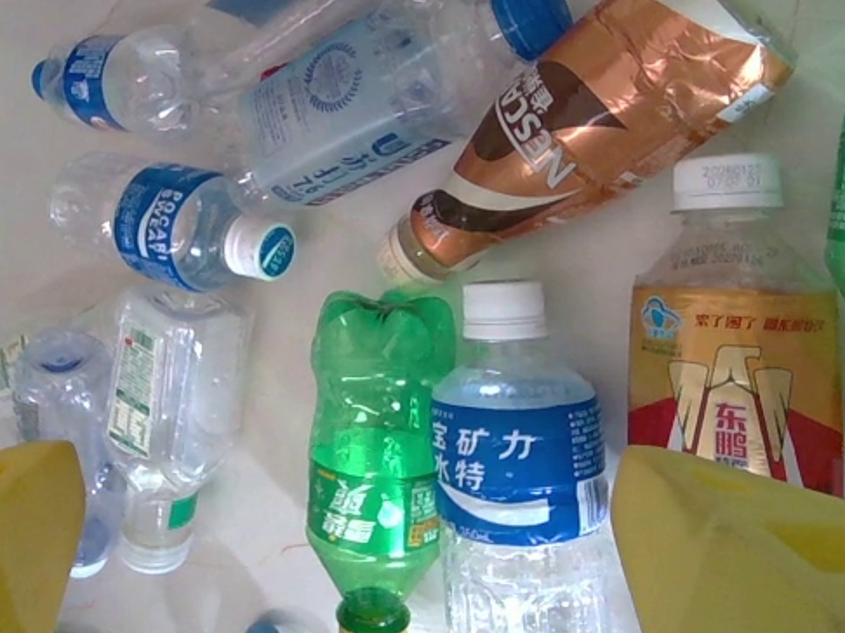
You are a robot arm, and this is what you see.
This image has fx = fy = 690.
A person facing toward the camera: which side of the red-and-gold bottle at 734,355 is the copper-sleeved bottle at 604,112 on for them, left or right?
right

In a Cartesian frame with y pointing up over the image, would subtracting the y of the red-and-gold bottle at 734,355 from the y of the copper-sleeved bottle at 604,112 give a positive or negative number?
positive

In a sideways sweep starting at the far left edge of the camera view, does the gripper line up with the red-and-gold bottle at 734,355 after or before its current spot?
after

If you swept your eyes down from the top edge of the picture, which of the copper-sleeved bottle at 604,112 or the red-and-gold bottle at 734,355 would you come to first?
the copper-sleeved bottle

